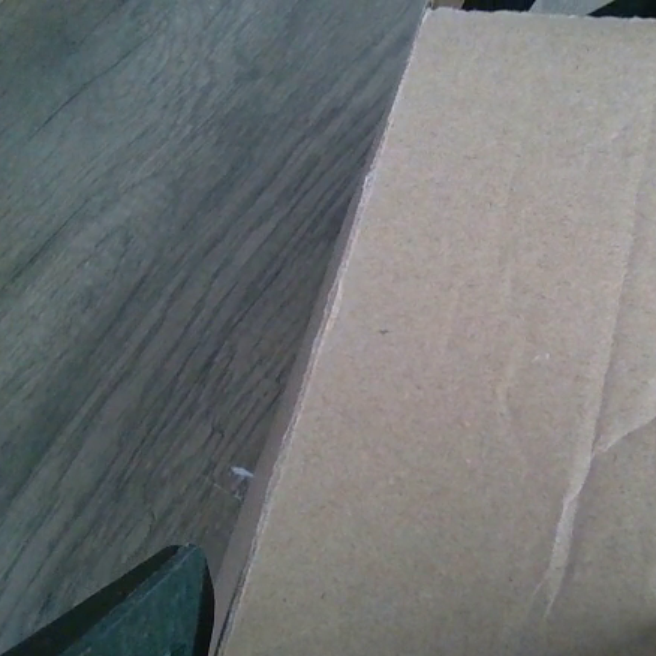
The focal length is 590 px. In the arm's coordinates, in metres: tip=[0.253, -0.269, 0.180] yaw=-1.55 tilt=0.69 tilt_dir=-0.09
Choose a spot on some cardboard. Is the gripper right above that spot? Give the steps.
Cardboard: at (477, 539)
Where the gripper would land: (415, 578)
Error right in the picture: about 0.006 m
Error up in the picture: about 0.007 m
Picture right, in the arm's axes = (cos(yaw), sin(yaw)) = (cos(-1.55), sin(-1.55)) = (0.021, -1.000)
Picture up, in the arm's axes = (-sin(yaw), cos(yaw)) = (1.000, 0.021)
Move = error right * picture right + error up * picture up = 0.006 * (0.021, -1.000) + 0.007 * (1.000, 0.021) = (0.007, -0.006) m
New position = tip + move = (0.253, -0.269) + (0.007, -0.006) = (0.260, -0.275) m
Distance to move = sqrt(0.007^2 + (-0.006)^2) = 0.009 m
Lined up (within 0.02 m)? 0.009 < 0.02, so yes
